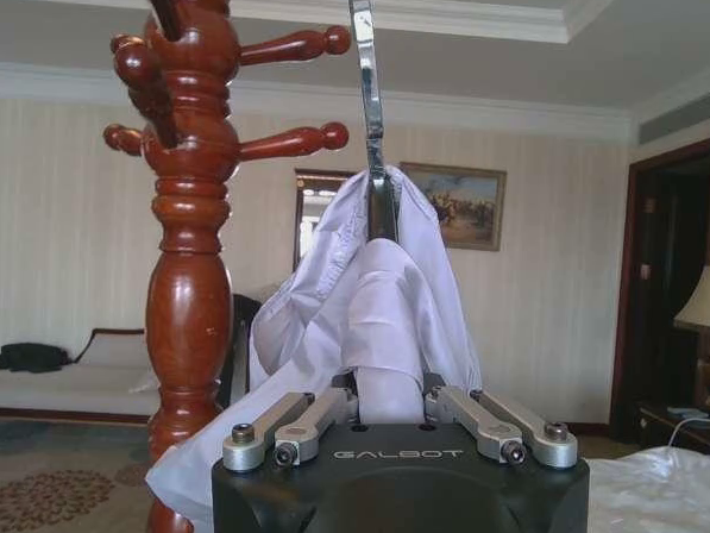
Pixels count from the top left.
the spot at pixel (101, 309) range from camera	136.7 in
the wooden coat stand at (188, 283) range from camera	16.9 in
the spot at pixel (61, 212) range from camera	136.0 in
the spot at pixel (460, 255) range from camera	140.4 in
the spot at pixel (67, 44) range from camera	117.0 in
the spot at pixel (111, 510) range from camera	86.9 in
